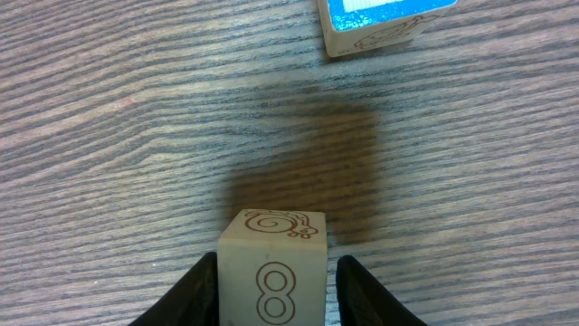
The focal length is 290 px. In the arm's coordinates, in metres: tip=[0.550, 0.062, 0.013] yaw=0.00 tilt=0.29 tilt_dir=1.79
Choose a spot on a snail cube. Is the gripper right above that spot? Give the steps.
Snail cube: at (272, 245)
Where the gripper would land: (286, 269)
Error right in the picture ~ -0.002 m
Error up in the picture ~ 0.016 m
Picture right, in the arm's axes = (cos(yaw), sin(yaw)) = (cos(0.00), sin(0.00)) = (1.000, 0.000)
Picture up, in the arm's axes = (-sin(yaw), cos(yaw)) = (0.000, 1.000)
Move = error right * picture right + error up * picture up = -0.002 * (1.000, 0.000) + 0.016 * (0.000, 1.000) = (-0.002, 0.016) m
Target = tip + move = (0.550, 0.062) + (-0.002, 0.016) = (0.548, 0.078) m
Distance to move = sqrt((-0.002)**2 + 0.016**2) = 0.016 m
Lined up (within 0.02 m)? 0.016 < 0.02, so yes
